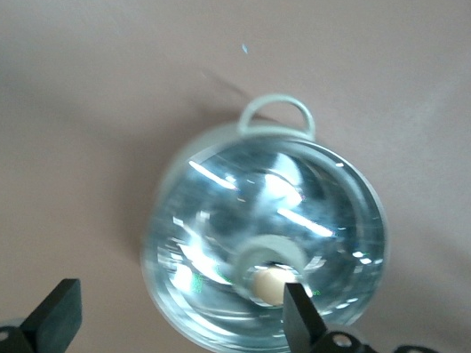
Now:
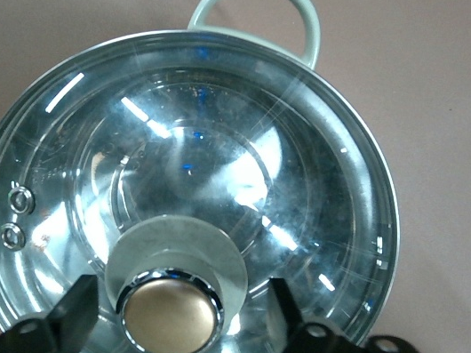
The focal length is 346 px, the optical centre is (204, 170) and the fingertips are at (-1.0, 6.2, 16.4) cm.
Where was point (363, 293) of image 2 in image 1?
[375, 252]
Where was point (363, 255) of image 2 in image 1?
[368, 228]
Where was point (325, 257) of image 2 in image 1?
[348, 240]
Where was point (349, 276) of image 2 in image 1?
[364, 244]
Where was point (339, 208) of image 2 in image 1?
[346, 210]
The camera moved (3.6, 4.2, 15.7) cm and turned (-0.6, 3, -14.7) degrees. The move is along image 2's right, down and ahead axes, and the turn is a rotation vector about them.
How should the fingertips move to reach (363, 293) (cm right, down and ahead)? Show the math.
Match in image 1: (375, 252)
Lens distortion: small
With the camera's turn undone = (375, 252) rotated by (0.6, -3, 14.7) degrees = (328, 284)
Shift in x = 328 - 363 = -35 px
Pixels from centre = 328 - 204 = 124 px
Depth = (focal length * move right - pixels from centre * move ahead) / shift = (346 * 3.6 - 124 * 15.7) / (-35) = (1245.6 - 1946.8) / (-35) = -701.2 / (-35) = 20.0 cm
Right of the camera = (x - centre x) * depth / focal length = (363 - 204) * 20.0 / 346 = 9.2 cm
Down from the camera = (y - centre y) * depth / focal length = (293 - 170) * 20.0 / 346 = 7.1 cm
From the fingertips = (right, down, depth) - fingertips = (9.2, 7.1, 20.0) - (-1.0, 6.2, 16.4) = (10.2, 0.9, 3.6) cm
Would the fingertips close on that exact spot? no
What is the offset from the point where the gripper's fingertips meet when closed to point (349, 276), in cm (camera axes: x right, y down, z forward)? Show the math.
Match in image 1: (364, 244)
Lens distortion: small
With the camera's turn undone = (364, 244) rotated by (0.6, -3, 14.7) degrees = (320, 274)
Shift in x = 320 - 349 = -29 px
Pixels from centre = 320 - 204 = 116 px
Depth = (focal length * move right - pixels from centre * move ahead) / shift = (346 * 3.6 - 116 * 15.7) / (-29) = (1245.6 - 1821.2) / (-29) = -575.6 / (-29) = 19.8 cm
Right of the camera = (x - centre x) * depth / focal length = (349 - 204) * 19.8 / 346 = 8.3 cm
Down from the camera = (y - centre y) * depth / focal length = (276 - 170) * 19.8 / 346 = 6.1 cm
From the fingertips = (right, down, depth) - fingertips = (8.3, 6.1, 19.8) - (-1.0, 6.2, 16.4) = (9.3, -0.1, 3.4) cm
Would the fingertips close on that exact spot? no
